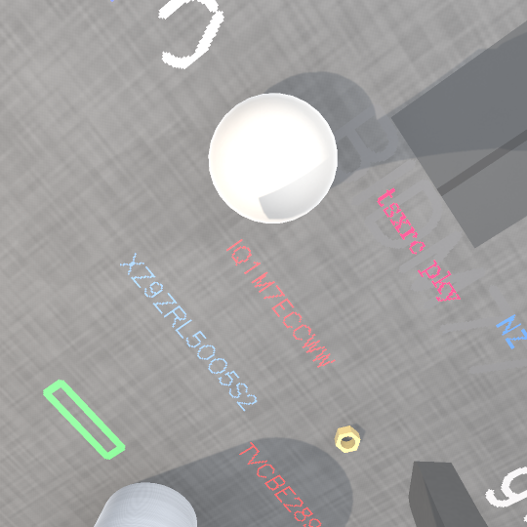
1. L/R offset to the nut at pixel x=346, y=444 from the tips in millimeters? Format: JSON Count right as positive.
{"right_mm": 52}
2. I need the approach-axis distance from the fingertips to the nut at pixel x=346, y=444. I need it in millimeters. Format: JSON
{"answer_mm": 125}
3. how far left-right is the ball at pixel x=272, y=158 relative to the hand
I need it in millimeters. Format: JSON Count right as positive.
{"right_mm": 16}
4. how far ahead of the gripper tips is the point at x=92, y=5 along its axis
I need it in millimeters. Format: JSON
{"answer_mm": 131}
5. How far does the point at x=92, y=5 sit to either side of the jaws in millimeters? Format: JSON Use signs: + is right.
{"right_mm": -47}
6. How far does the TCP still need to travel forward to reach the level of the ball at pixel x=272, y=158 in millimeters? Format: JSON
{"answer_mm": 87}
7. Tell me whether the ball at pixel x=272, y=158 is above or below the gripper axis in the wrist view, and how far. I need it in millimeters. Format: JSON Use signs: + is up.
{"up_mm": 40}
